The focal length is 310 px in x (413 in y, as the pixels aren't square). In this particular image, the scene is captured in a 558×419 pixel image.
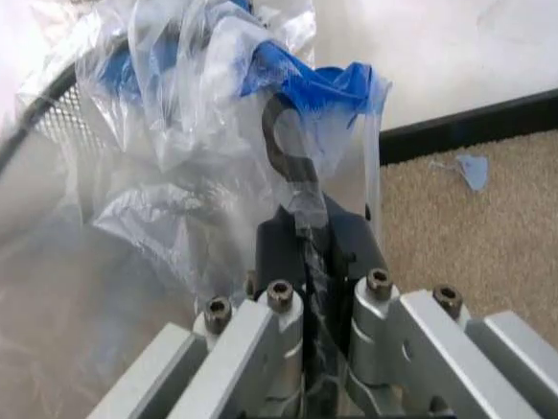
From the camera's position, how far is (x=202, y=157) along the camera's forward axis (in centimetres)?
14.2

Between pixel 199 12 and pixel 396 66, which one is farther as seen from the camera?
pixel 396 66

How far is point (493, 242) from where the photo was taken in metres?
0.404

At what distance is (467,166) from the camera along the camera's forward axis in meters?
0.463

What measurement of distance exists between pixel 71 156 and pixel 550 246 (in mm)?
498

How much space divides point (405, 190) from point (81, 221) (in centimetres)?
42.5

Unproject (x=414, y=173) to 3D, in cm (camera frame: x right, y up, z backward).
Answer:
(20.7, 4.2, -48.2)

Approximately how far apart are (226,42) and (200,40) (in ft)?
0.063

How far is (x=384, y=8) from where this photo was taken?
36.6 cm

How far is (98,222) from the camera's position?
0.596 feet

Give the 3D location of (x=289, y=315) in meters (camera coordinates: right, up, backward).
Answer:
(0.003, -0.022, -0.085)

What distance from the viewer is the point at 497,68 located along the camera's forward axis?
0.413 metres

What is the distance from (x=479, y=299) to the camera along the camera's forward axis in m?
0.375

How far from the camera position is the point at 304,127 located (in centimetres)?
10.2

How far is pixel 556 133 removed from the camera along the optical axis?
0.455 m

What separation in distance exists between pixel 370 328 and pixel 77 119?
6.72 inches

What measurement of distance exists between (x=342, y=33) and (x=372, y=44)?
0.041m

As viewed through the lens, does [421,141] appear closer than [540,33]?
No

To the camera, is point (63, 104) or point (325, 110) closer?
point (325, 110)

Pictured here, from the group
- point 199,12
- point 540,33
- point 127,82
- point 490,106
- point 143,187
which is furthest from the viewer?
point 490,106

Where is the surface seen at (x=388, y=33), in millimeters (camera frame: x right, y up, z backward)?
(134, 162, -384)

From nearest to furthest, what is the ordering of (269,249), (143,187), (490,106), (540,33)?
(269,249)
(143,187)
(540,33)
(490,106)

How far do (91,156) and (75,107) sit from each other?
0.021 m
